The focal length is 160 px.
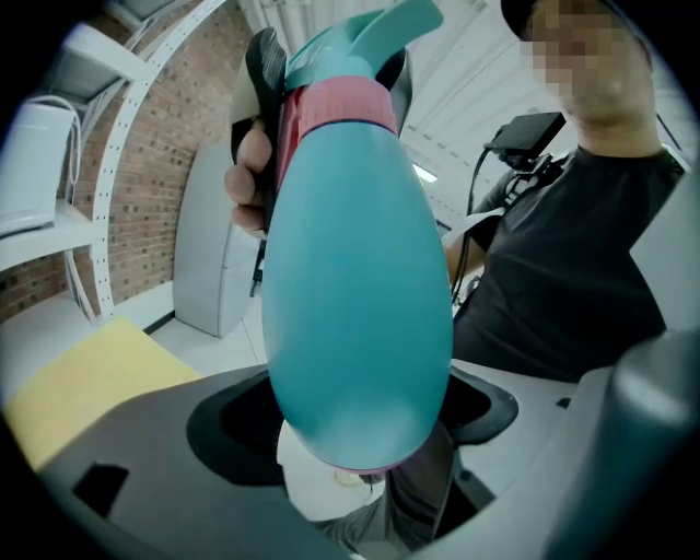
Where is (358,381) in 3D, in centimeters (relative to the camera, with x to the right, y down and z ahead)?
(0.1, 3.3, 5.0)

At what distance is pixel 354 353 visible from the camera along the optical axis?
4.9 centimetres

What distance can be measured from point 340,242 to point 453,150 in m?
2.96

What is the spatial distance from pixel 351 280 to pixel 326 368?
0.03m

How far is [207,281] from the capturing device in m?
1.04

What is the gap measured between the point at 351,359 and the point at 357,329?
10 millimetres

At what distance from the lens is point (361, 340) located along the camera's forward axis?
4.8 centimetres

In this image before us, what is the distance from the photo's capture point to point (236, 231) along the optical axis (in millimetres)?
1030

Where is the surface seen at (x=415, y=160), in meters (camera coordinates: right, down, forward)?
(1.001, -2.051, 2.367)

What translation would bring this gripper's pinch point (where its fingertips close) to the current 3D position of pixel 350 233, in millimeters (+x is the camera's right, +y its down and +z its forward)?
(-10, -67, -62)

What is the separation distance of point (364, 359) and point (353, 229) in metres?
0.04

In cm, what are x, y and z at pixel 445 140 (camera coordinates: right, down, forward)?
(124.4, -195.1, 172.3)

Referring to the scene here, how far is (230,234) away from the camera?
98.8 cm

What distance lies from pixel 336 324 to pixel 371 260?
22 millimetres

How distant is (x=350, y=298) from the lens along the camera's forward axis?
0.157 feet

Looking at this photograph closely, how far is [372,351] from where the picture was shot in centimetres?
4.9

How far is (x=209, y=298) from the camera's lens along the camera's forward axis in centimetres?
107.9

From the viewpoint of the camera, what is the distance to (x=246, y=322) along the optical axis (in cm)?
156.7

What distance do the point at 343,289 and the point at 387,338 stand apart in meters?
0.02
